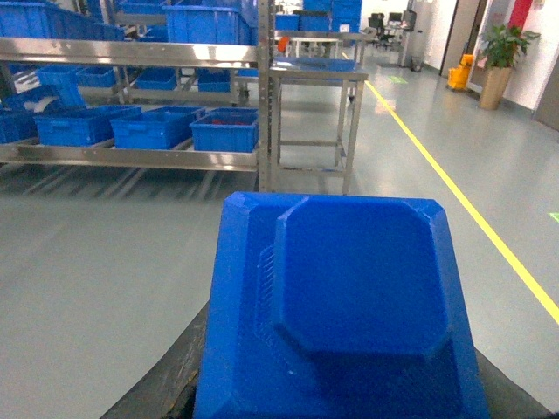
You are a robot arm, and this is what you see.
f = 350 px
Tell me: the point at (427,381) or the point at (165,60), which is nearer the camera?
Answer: point at (427,381)
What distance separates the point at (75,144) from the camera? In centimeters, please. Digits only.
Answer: 205.5
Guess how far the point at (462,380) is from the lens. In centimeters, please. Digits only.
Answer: 6.2
